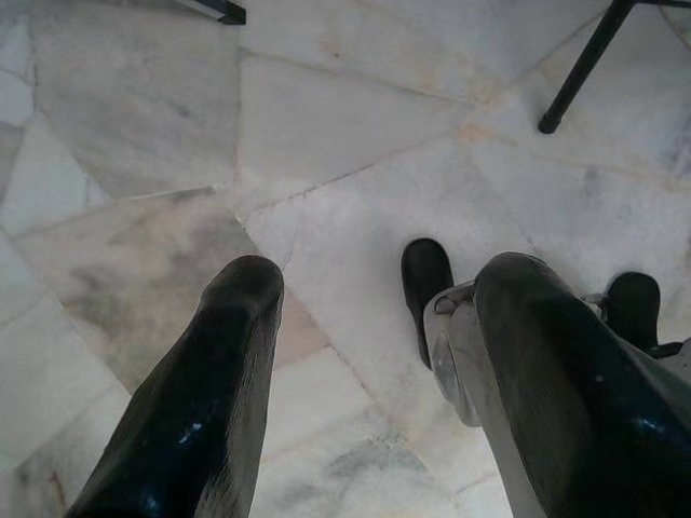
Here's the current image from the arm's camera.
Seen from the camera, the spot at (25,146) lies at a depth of 0.651 m.
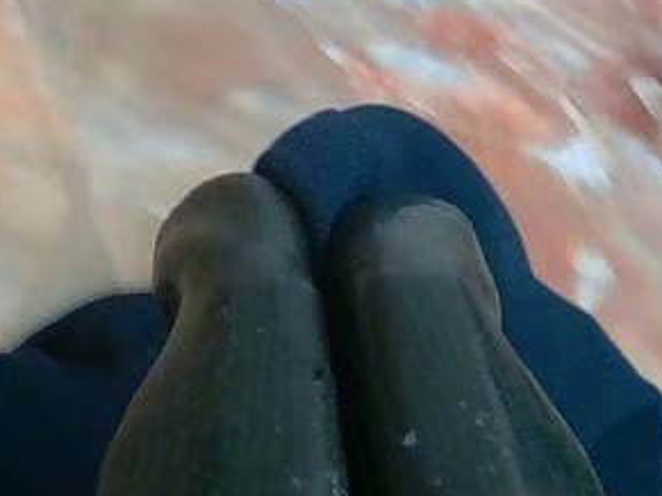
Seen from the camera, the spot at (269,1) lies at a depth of 0.382 m.
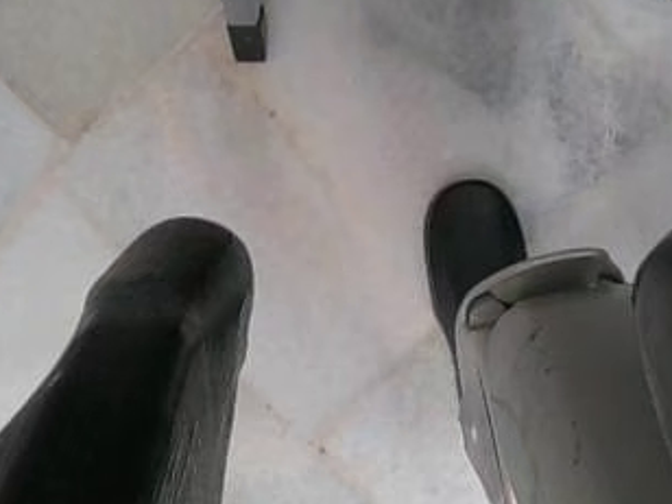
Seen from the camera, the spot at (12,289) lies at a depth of 0.635 m.
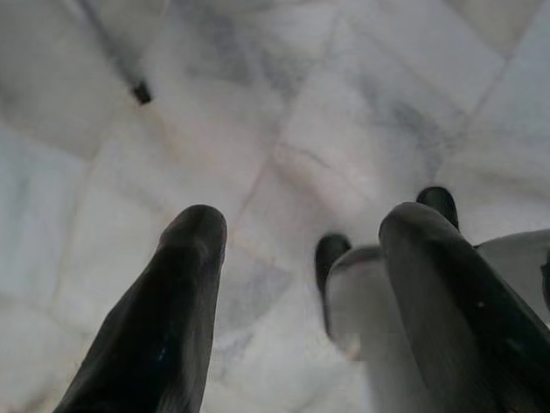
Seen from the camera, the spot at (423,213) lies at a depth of 0.093 m.
